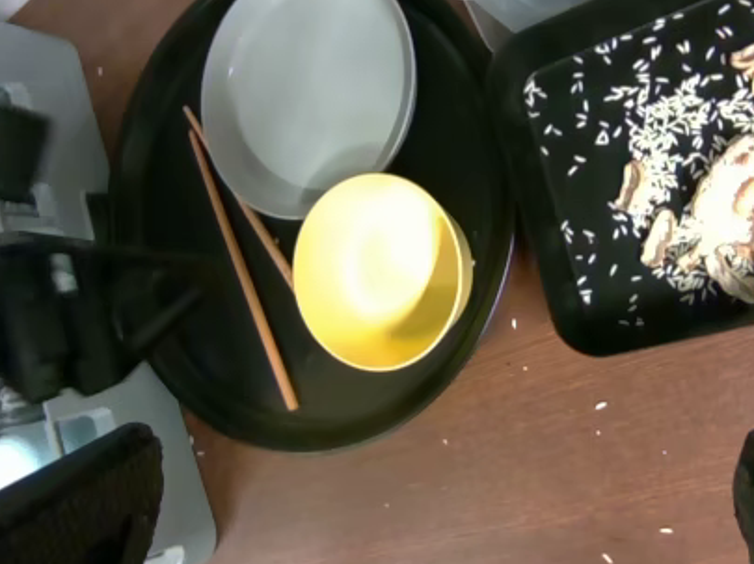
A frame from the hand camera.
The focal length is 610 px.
Q1. To pick up the yellow bowl, how wide is it across?
a) 3.4 cm
b) 11.6 cm
c) 7.7 cm
d) 5.1 cm
A1. b) 11.6 cm

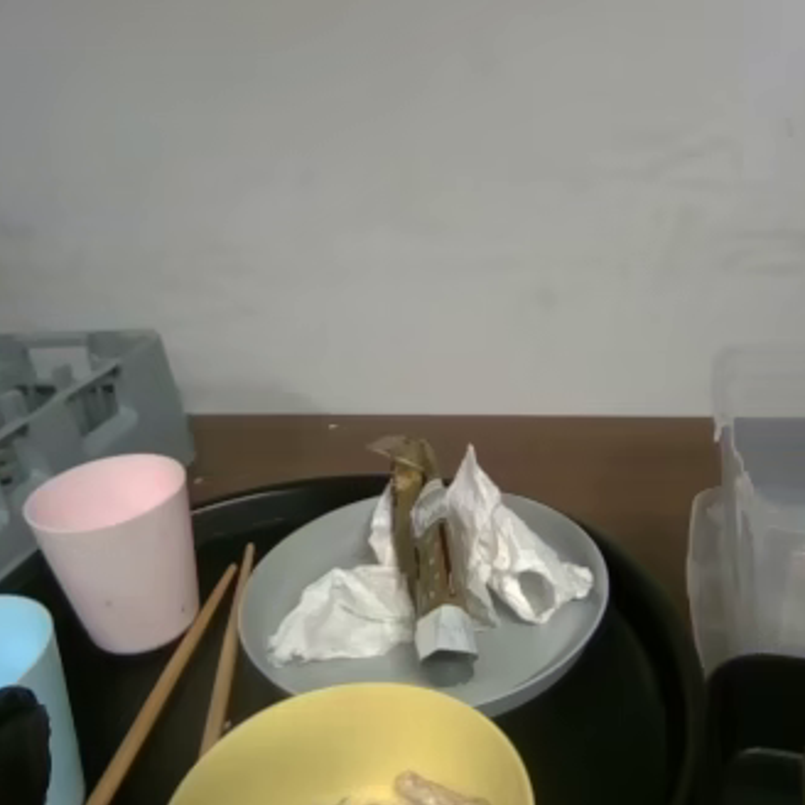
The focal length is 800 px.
Q2. To pick up the pink cup, how wide is it across?
a) 10.2 cm
b) 6.4 cm
A2. b) 6.4 cm

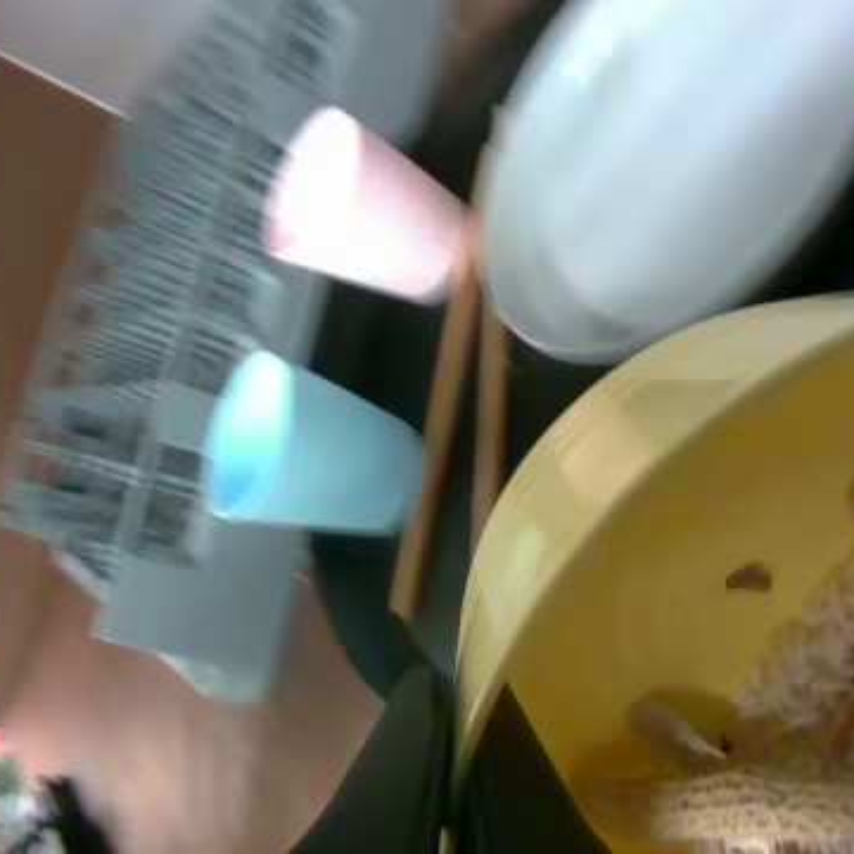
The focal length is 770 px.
Q3. To pick up the light blue cup near 314,459, how wide is it across?
a) 4.0 cm
b) 1.4 cm
c) 6.6 cm
d) 2.4 cm
A3. c) 6.6 cm

